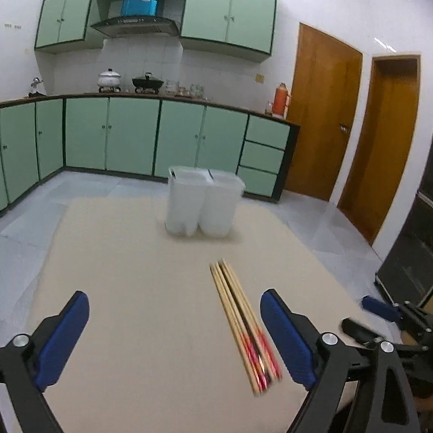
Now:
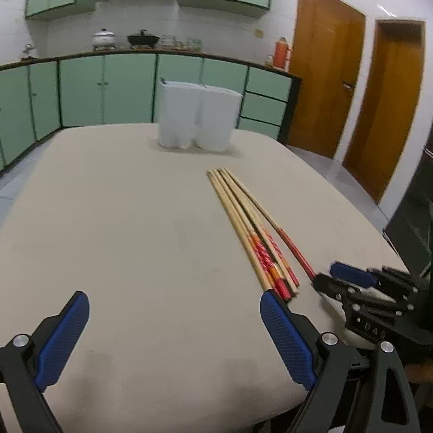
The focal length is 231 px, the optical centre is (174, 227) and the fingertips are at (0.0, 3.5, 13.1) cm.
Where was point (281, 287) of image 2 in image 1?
[262, 379]
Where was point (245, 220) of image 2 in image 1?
[239, 320]
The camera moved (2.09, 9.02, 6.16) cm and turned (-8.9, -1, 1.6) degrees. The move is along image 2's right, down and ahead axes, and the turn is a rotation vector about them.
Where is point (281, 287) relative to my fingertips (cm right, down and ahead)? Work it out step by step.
In image 1: (262, 379)
Lens distortion: too large to triangulate
Estimated depth ~ 18.6 cm
Right of the camera ~ 9.6 cm
Down from the camera ~ 5.4 cm
Offset = (right, down, depth) - fingertips = (9.6, 5.4, 18.6) - (0.0, 3.5, 13.1) = (9.6, 1.9, 5.5) cm
Between the fingers? no
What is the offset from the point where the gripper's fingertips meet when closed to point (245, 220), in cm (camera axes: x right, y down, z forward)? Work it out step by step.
In image 1: (239, 320)
Lens distortion: too large to triangulate
Estimated depth ~ 25.7 cm
Right of the camera ~ 8.2 cm
Down from the camera ~ -0.8 cm
Offset = (right, down, depth) - fingertips = (8.2, -0.8, 25.7) - (0.0, 3.5, 13.1) = (8.2, -4.3, 12.6) cm
Between the fingers? no
